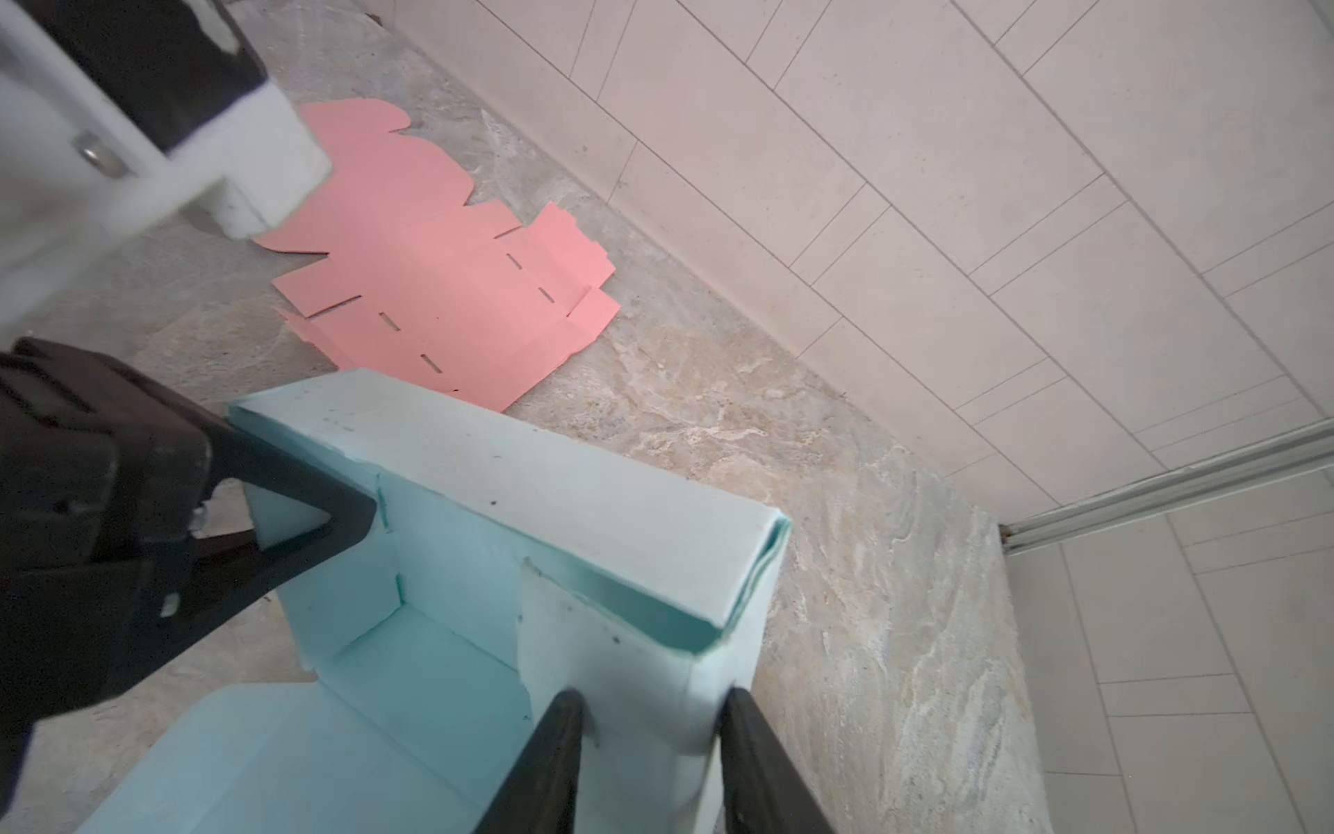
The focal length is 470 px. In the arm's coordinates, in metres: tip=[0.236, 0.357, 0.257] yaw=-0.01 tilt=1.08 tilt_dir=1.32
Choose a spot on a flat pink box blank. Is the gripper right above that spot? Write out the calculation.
Flat pink box blank: at (447, 303)
Spot straight below the gripper: (637, 717)
Error right in the picture ≈ -0.079 m
Error up in the picture ≈ 0.312 m
Picture right, in the arm's axes = (cos(yaw), sin(yaw)) = (cos(-0.01), sin(-0.01)) = (1.000, -0.010)
Picture up, in the arm's axes = (-sin(yaw), cos(yaw)) = (0.010, 1.000)
Move = error right × picture right + error up × picture up = -0.079 × (1.000, -0.010) + 0.312 × (0.010, 1.000) = (-0.076, 0.313) m
New position = tip + move = (0.236, 0.357) + (-0.076, 0.313) = (0.160, 0.670) m
Length of the move = √((-0.076)² + 0.313²) = 0.322 m
Lined up (within 0.02 m)? 0.322 ≥ 0.02, so no
